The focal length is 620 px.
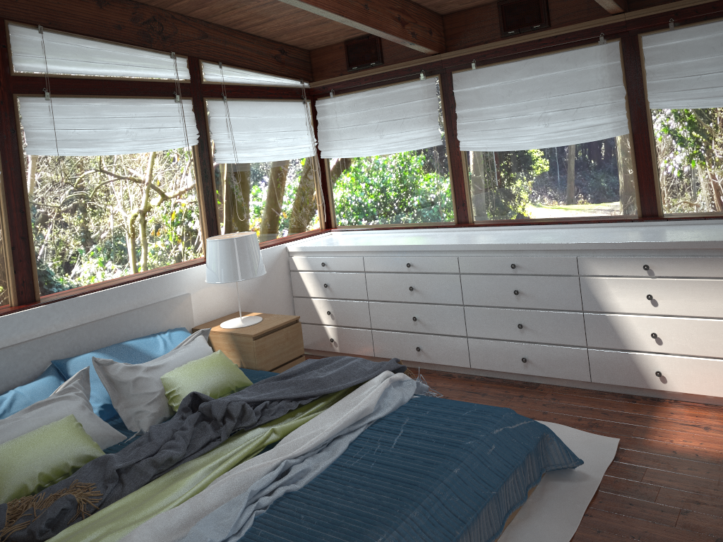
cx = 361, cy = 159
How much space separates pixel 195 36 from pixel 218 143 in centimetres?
83

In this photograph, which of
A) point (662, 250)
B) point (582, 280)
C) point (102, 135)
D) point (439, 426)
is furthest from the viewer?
point (102, 135)

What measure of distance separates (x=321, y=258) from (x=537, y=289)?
1.71 metres

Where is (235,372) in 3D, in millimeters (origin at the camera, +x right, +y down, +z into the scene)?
(-691, 1172, 3377)

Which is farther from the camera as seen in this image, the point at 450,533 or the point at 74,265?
the point at 74,265

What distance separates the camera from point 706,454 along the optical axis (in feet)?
9.14

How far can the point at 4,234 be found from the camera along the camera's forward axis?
3403mm

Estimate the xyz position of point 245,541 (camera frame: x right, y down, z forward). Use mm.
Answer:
(-381, 1254, 2020)

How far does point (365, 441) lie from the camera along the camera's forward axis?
265 cm

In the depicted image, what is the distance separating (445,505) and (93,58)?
3.23m

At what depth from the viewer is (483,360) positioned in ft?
13.1

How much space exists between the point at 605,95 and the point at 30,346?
3.74m

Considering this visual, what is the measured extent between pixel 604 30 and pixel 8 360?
13.2ft

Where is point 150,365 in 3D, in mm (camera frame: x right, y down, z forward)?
(-1118, 1093, 3268)

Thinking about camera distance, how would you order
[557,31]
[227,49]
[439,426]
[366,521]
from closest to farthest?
[366,521] → [439,426] → [557,31] → [227,49]

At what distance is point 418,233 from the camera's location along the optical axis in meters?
4.86

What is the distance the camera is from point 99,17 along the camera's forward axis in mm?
4027

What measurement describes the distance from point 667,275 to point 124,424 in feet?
9.70

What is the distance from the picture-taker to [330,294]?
4736mm

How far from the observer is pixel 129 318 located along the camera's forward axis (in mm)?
3770

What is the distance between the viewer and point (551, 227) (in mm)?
4288

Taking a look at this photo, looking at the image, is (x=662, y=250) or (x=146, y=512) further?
(x=662, y=250)

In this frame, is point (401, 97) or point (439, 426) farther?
point (401, 97)
